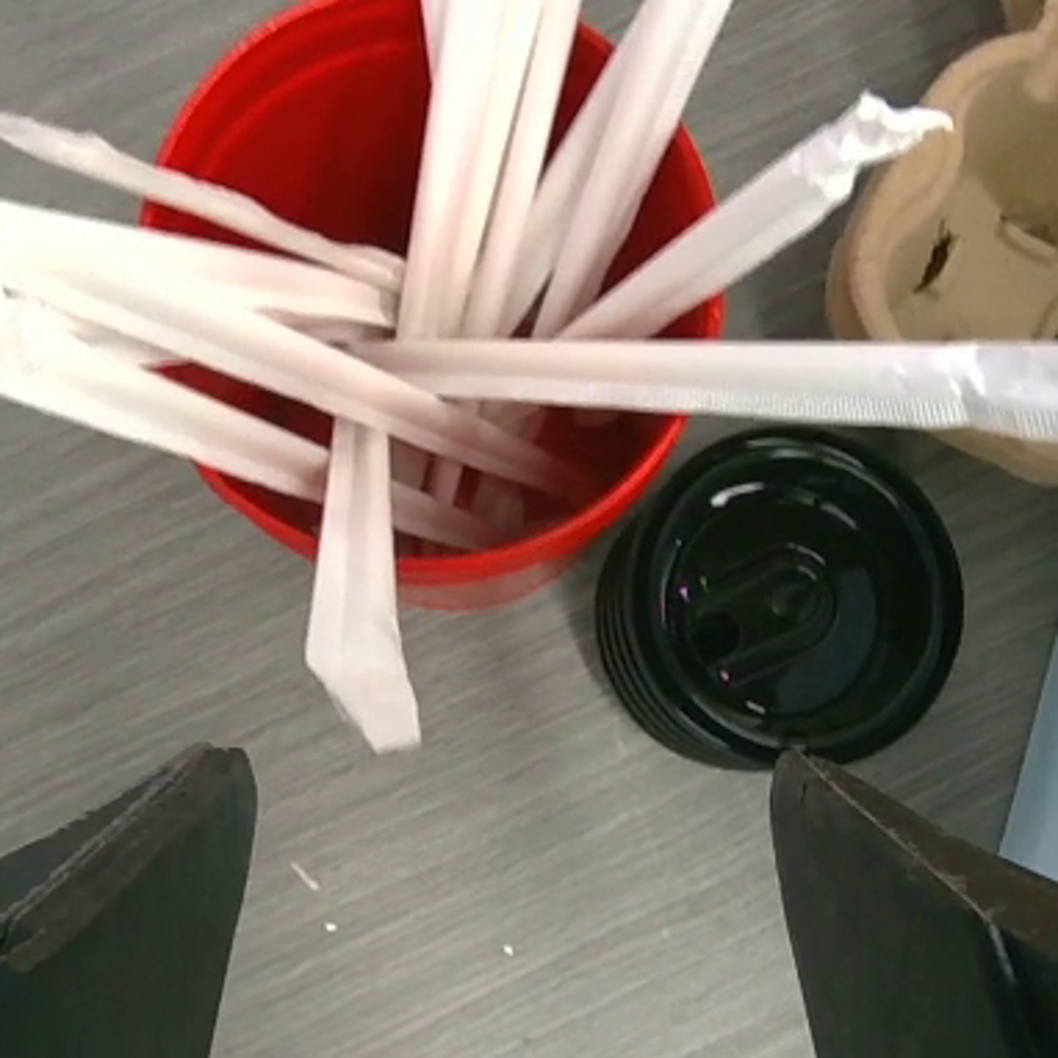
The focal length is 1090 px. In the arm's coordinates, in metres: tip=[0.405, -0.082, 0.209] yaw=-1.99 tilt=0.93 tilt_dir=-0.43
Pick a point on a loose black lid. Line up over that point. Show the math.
Loose black lid: pixel (782, 596)
Going straight down, the gripper lands at: (505, 735)
Error right in the picture ~ 0.074 m
Error up in the picture ~ 0.038 m
Picture right, in the arm's axes = (cos(yaw), sin(yaw)) = (cos(-1.99), sin(-1.99)) = (-0.407, -0.913)
Picture up, in the arm's axes = (-sin(yaw), cos(yaw)) = (0.913, -0.407)
Move = error right * picture right + error up * picture up = 0.074 * (-0.407, -0.913) + 0.038 * (0.913, -0.407) = (0.005, -0.083) m
New position = tip + move = (0.405, -0.082) + (0.005, -0.083) = (0.410, -0.165) m
Length of the move = sqrt(0.005**2 + (-0.083)**2) = 0.083 m
Lined up already (within 0.02 m)? 0.083 >= 0.02, so no
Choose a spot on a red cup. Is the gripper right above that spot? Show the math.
Red cup: pixel (270, 167)
Going straight down, the gripper lands at: (505, 735)
Error right in the picture ~ -0.049 m
Error up in the picture ~ 0.120 m
Picture right, in the arm's axes = (cos(yaw), sin(yaw)) = (cos(-1.99), sin(-1.99)) = (-0.407, -0.913)
Picture up, in the arm's axes = (-sin(yaw), cos(yaw)) = (0.913, -0.407)
Move = error right * picture right + error up * picture up = -0.049 * (-0.407, -0.913) + 0.120 * (0.913, -0.407) = (0.130, -0.004) m
New position = tip + move = (0.405, -0.082) + (0.130, -0.004) = (0.535, -0.086) m
Length of the move = sqrt(0.130**2 + (-0.004)**2) = 0.130 m
Lined up (within 0.02 m)? 0.130 >= 0.02, so no
